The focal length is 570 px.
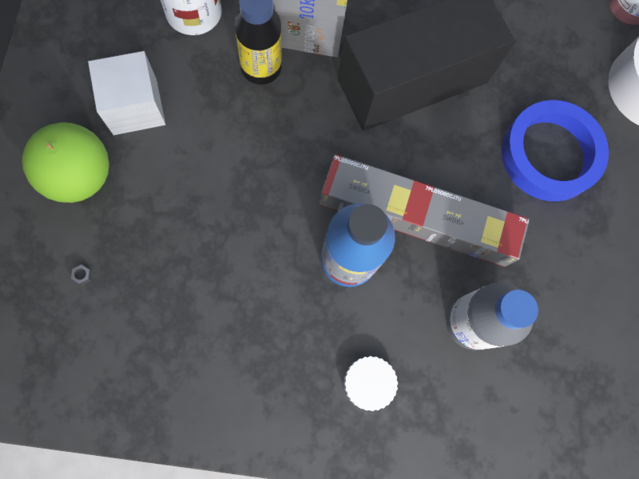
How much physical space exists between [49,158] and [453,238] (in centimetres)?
37.5

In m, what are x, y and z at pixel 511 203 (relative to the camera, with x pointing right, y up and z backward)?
(0.200, 0.038, -0.592)

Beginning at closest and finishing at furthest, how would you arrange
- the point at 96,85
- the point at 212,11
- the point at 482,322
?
the point at 482,322, the point at 96,85, the point at 212,11

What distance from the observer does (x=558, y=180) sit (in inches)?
23.66

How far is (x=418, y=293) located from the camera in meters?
0.564

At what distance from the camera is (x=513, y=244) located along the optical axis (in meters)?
0.540

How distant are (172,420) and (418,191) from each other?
1.033 feet

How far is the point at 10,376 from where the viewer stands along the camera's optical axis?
523mm

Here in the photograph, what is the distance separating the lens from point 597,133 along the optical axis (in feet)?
1.935

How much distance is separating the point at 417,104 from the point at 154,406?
15.57 inches

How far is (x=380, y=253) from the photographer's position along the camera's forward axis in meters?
0.462

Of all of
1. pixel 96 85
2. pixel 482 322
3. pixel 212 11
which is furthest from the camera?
pixel 212 11

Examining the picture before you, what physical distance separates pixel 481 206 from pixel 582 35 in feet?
0.866

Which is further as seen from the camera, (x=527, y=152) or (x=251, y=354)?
(x=527, y=152)

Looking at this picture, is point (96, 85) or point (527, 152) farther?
point (527, 152)

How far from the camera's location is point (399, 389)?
1.774ft

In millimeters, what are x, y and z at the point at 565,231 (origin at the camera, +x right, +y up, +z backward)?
(254, 9, -588)

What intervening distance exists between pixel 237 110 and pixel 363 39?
0.152 metres

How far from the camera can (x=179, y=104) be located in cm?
59.6

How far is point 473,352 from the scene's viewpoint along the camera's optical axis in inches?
21.77

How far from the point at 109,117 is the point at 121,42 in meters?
0.112

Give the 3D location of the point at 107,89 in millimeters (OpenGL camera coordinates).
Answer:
(-201, 142, -538)

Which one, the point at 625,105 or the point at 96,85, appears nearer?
the point at 96,85
